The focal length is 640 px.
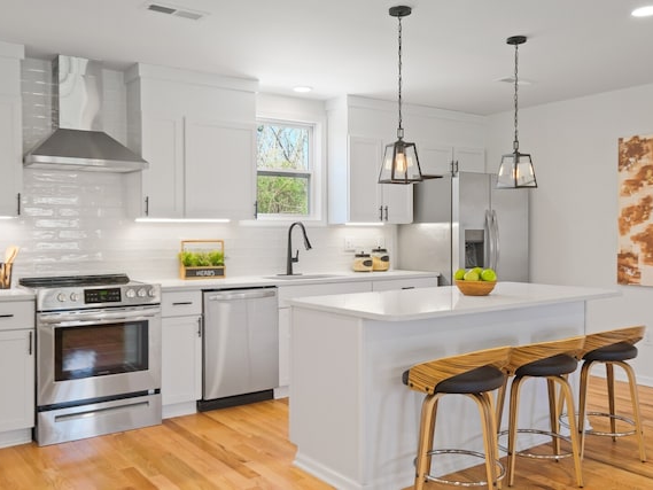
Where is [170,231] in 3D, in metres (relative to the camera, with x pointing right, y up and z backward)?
(-1.26, 0.11, -5.17)

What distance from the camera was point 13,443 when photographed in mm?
3958

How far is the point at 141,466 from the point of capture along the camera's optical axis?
3.58 m

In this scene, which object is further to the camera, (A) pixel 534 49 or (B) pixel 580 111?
(B) pixel 580 111

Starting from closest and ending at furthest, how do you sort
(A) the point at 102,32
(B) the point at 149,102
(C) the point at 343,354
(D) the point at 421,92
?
(C) the point at 343,354
(A) the point at 102,32
(B) the point at 149,102
(D) the point at 421,92

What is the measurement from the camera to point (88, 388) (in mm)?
4140

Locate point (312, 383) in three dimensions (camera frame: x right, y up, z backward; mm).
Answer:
(-73, -738, -3402)

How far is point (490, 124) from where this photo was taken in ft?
22.5

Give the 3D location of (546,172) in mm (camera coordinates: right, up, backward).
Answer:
(2162, 709, -6311)

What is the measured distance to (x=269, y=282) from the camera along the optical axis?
496 centimetres

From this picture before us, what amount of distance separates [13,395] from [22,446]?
1.09 feet

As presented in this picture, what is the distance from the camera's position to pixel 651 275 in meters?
5.46

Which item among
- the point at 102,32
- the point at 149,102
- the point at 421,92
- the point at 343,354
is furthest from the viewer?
the point at 421,92

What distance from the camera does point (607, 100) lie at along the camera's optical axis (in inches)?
228

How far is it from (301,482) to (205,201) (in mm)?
2464

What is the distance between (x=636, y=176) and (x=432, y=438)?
3552mm

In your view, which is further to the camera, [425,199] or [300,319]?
[425,199]

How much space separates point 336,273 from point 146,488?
313cm

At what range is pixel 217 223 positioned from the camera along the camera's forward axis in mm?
5410

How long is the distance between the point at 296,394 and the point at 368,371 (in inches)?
24.4

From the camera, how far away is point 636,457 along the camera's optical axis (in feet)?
12.2

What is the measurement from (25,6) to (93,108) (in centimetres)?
114

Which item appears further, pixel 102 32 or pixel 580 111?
pixel 580 111
